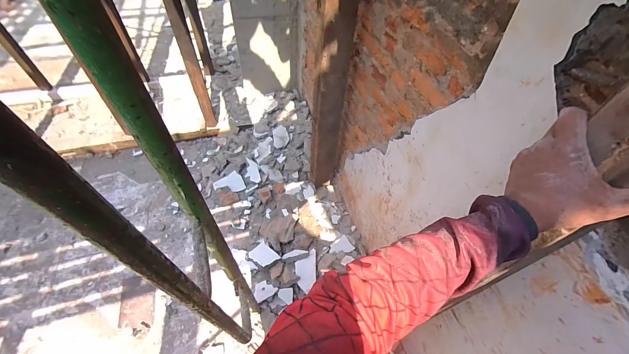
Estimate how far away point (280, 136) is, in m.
1.826
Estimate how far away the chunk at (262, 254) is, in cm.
133.6
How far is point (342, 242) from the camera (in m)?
1.355
